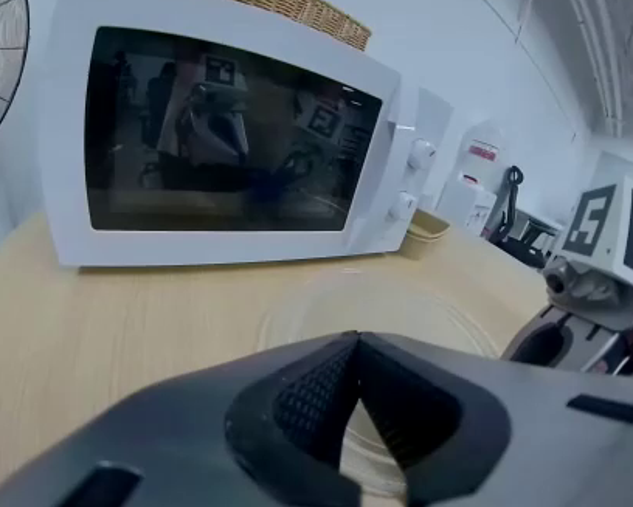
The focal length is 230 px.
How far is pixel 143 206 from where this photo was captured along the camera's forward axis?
189 millimetres

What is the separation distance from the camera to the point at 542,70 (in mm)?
1212

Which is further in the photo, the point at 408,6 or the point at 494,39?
the point at 494,39

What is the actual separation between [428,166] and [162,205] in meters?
0.307

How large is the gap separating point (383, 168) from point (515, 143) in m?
2.410

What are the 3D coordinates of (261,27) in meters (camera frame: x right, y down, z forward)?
(-0.052, -0.176, 0.136)

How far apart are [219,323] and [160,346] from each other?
5.3cm

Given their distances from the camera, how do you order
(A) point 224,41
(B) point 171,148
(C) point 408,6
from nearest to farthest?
(A) point 224,41 < (B) point 171,148 < (C) point 408,6

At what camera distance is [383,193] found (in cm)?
26.5

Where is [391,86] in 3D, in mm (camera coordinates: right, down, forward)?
(77, -181, 204)

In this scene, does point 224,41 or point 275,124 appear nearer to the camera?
point 224,41

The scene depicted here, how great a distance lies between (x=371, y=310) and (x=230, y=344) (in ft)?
0.491

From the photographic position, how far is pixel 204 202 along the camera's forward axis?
0.212 m

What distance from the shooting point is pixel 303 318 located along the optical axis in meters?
0.233

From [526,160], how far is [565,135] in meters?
1.301

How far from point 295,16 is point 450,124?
59.61 inches

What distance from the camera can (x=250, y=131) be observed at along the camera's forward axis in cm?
19.1

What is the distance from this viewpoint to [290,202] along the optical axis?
0.249m

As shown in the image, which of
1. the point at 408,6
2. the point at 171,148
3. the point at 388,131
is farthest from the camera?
the point at 408,6

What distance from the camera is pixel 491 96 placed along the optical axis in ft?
4.013

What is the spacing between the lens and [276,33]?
14.3cm

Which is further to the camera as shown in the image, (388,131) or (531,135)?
(531,135)

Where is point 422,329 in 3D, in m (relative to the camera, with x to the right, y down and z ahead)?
(0.117, 0.089, 0.246)
